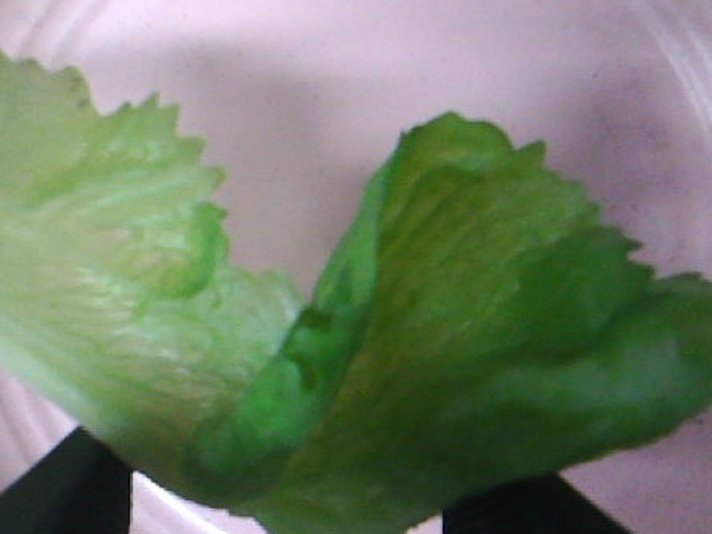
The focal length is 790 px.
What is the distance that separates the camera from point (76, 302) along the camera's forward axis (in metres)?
0.109

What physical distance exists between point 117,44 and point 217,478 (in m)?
0.108

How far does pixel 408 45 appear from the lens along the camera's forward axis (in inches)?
6.76

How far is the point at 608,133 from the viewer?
0.562ft

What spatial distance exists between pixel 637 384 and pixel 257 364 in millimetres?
48

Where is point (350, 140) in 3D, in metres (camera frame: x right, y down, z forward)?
(-0.001, -0.028, 0.174)

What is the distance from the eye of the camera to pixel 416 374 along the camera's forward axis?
107 millimetres

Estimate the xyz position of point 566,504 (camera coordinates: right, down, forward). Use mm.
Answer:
(24, 27, 93)

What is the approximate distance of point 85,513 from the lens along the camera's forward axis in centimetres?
9.2

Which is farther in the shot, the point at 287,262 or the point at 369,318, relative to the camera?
the point at 287,262

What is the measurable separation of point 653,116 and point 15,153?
0.125m

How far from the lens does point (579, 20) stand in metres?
0.169

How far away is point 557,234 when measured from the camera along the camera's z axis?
0.109 meters

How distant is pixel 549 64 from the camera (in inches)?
6.73

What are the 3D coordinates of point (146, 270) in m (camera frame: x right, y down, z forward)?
(-0.030, 0.000, 0.112)

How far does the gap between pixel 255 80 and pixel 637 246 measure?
94mm

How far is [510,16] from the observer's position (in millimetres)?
170

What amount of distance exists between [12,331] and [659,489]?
13.1cm

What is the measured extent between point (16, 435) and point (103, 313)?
0.078m

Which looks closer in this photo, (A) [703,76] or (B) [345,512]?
(B) [345,512]

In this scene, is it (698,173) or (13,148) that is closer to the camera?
(13,148)
